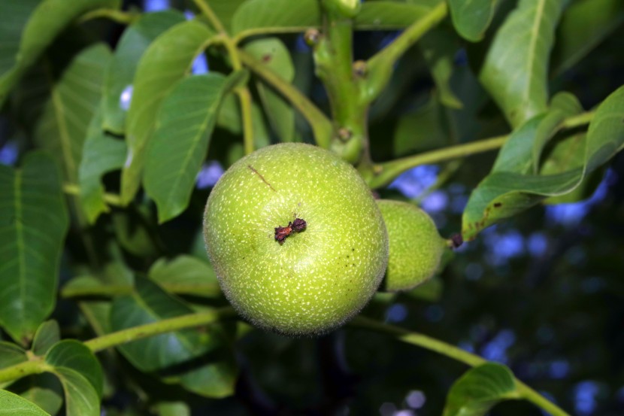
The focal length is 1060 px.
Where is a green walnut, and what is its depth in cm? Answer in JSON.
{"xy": [295, 239], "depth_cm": 24.3}
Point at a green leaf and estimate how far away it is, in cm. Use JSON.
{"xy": [156, 89], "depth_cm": 30.8}
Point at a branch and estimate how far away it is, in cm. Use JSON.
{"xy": [449, 154], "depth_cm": 30.5}
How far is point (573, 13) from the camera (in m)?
0.34
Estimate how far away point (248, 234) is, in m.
0.24
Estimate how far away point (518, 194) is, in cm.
25.9
